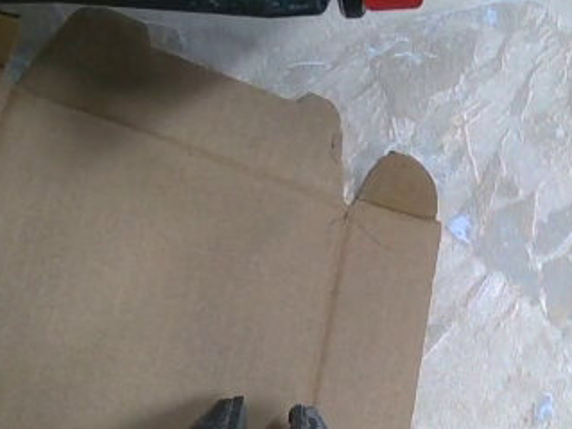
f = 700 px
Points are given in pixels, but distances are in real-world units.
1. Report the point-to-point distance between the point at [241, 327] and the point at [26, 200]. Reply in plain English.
About 5.3 centimetres apart.
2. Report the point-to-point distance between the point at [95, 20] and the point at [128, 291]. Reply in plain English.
About 6.2 centimetres apart.
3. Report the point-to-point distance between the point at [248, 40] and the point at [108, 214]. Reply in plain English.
About 5.8 centimetres apart.
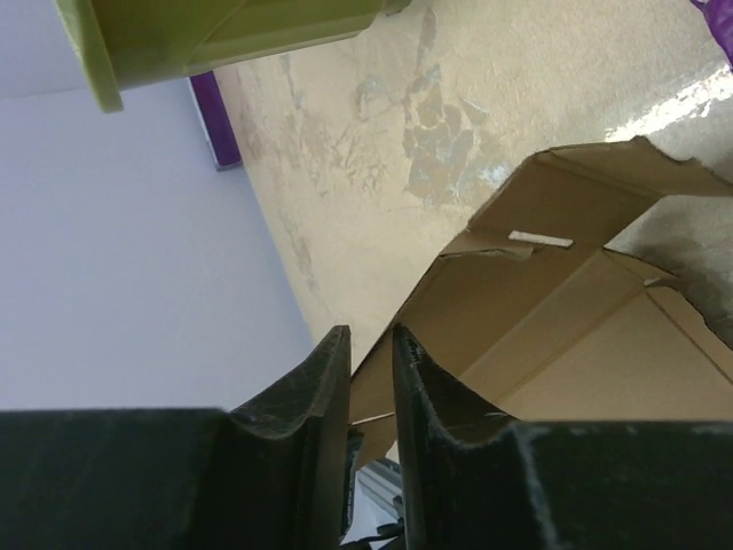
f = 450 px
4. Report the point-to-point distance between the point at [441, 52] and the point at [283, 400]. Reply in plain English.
About 22.1 centimetres apart.
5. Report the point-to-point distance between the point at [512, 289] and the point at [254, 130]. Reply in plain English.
About 56.0 centimetres apart.
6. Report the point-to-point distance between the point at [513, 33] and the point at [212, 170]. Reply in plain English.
About 69.1 centimetres apart.
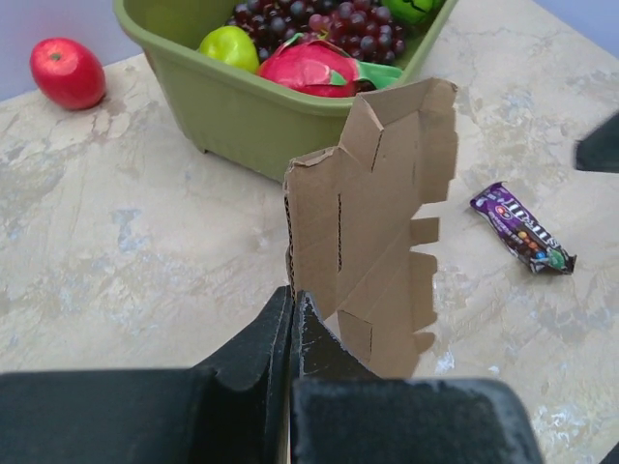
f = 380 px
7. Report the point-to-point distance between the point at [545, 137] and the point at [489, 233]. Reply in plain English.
About 18.6 centimetres apart.
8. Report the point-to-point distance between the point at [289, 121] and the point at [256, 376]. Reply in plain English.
About 26.7 centimetres apart.
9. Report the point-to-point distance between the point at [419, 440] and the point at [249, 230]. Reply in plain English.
About 39.2 centimetres apart.
